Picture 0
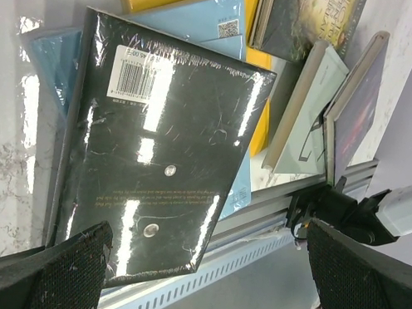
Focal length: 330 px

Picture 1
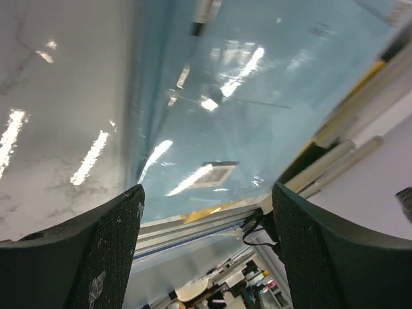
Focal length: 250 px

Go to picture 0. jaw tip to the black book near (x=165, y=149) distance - 109 millimetres
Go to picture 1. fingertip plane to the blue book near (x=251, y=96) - 33 millimetres
